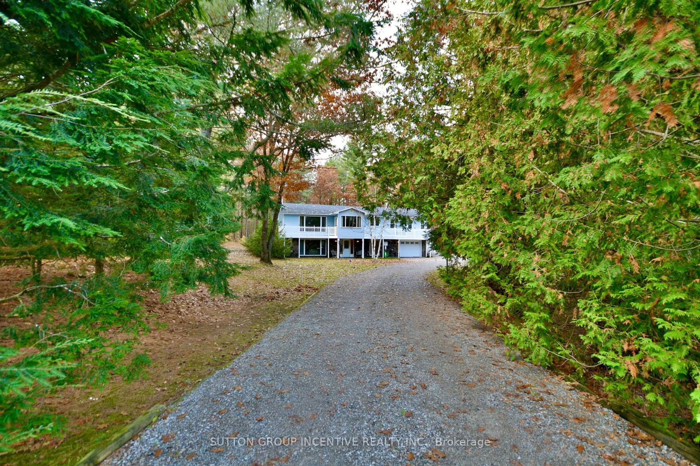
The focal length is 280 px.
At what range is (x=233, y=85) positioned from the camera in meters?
6.30

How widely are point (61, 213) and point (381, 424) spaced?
4.20m

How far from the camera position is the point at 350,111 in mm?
11492

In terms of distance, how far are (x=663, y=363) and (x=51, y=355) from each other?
253 inches

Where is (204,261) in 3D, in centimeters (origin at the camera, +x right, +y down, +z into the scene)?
(-326, 63, 639)

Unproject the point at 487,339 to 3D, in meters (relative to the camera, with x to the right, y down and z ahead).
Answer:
(3.14, 2.42, 6.48)

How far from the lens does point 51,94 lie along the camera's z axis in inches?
79.7

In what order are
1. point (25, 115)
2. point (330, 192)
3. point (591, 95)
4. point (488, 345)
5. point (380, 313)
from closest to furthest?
1. point (25, 115)
2. point (591, 95)
3. point (488, 345)
4. point (380, 313)
5. point (330, 192)

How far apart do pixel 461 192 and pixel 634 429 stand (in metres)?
4.49

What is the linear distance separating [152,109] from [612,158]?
216 inches

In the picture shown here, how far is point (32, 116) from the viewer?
2.25 m

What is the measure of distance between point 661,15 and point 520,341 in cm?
474

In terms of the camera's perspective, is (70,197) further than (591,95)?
Yes

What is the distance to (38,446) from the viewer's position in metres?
3.15

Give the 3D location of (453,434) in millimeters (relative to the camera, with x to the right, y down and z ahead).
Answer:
(1201, 2351, 3311)

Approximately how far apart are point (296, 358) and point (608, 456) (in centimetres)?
436

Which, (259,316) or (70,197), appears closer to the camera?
(70,197)

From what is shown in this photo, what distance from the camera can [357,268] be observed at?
20.2m

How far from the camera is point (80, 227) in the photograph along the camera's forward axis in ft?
8.04

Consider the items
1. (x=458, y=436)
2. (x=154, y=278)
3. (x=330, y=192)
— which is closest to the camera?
(x=458, y=436)

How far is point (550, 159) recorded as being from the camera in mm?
5039

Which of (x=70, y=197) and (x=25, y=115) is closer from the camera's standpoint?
(x=25, y=115)

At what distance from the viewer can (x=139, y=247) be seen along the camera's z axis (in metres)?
4.10
